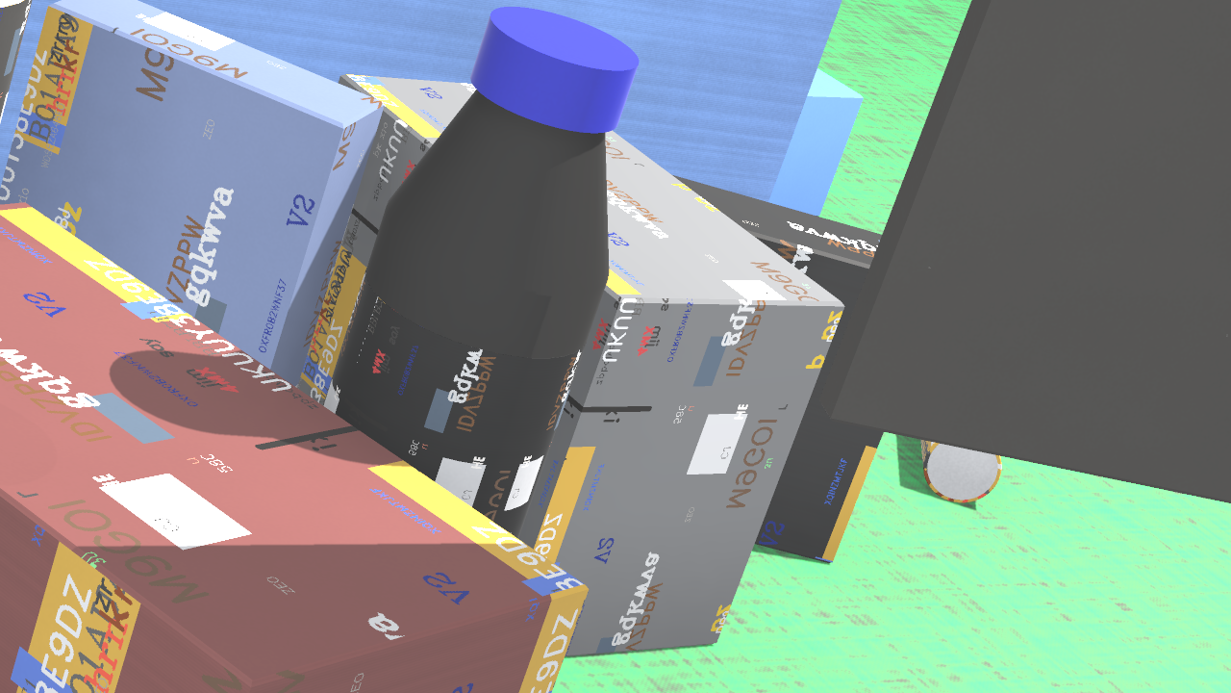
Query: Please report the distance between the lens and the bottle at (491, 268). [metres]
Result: About 0.564 m
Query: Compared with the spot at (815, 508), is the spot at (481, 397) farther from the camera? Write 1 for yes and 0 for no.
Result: 0
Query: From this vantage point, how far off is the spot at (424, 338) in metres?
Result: About 0.570 m
